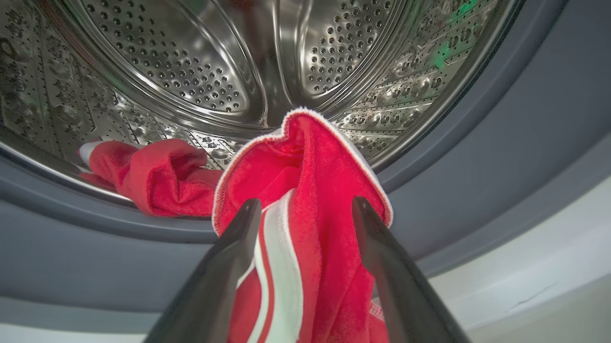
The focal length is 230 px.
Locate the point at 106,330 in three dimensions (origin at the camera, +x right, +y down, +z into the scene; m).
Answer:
(-0.110, 0.092, 0.124)

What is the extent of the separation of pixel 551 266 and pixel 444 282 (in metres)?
0.060

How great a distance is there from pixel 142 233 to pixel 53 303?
60 millimetres

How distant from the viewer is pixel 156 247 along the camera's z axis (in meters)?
0.162

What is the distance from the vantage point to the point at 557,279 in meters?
0.129

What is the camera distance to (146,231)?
168mm

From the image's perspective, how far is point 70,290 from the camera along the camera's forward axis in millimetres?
124

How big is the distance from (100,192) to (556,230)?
28.1cm

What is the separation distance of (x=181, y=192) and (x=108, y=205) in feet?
0.178

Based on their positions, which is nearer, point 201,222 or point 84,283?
point 84,283

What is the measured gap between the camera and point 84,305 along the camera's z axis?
4.82 inches

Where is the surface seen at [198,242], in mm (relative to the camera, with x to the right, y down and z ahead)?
(-79, 58, 175)

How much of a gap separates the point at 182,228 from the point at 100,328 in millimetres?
70

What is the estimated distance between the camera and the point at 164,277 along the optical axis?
0.491 ft

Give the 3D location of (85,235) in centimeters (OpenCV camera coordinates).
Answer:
(-14.4, 4.6, 14.8)

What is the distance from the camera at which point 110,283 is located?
0.136m

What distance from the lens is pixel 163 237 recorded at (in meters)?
0.169

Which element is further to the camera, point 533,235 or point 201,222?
point 201,222

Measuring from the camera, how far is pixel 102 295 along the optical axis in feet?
0.428
